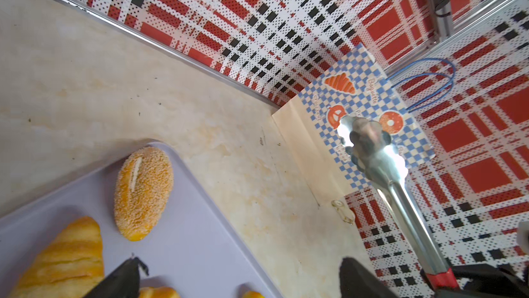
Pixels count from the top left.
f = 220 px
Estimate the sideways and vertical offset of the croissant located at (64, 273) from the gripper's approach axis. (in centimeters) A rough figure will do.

left: 14 cm, down: 8 cm

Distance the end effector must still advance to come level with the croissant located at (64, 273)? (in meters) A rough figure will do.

0.05 m

